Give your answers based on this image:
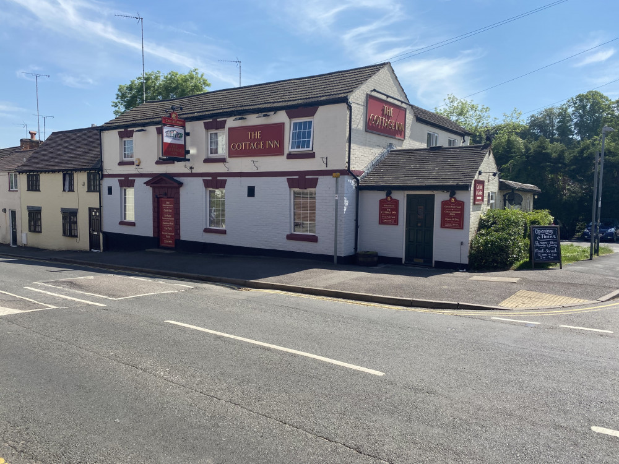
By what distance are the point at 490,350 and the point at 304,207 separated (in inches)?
466

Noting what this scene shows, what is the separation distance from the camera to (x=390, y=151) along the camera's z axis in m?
19.4

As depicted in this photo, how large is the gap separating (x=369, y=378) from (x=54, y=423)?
3644mm

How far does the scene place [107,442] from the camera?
450cm

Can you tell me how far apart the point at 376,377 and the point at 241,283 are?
28.0 ft

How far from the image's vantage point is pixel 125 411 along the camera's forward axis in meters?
5.14

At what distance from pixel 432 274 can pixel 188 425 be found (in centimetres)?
1110

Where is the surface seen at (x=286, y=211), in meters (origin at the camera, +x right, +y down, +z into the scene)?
(-0.90, -0.80, 18.58)

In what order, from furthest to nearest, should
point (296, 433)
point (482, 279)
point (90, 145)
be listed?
point (90, 145), point (482, 279), point (296, 433)

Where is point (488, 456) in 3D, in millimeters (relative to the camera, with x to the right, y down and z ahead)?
(1625, 2035, 4230)

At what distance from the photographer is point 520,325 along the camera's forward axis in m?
8.94

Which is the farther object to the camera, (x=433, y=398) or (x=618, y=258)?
(x=618, y=258)

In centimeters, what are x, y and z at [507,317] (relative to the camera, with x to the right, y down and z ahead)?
(407, 177, 961)

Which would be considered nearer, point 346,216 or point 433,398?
point 433,398

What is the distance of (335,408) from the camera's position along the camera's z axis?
5.20 meters

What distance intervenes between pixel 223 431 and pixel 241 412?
42 cm

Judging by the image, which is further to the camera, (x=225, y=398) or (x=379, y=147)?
(x=379, y=147)

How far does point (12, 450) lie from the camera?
438cm

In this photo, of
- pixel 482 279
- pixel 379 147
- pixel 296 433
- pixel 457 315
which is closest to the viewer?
pixel 296 433

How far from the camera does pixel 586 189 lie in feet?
114

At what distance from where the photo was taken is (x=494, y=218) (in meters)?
16.5

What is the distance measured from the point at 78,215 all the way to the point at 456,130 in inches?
877

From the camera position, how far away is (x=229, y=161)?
20.0m
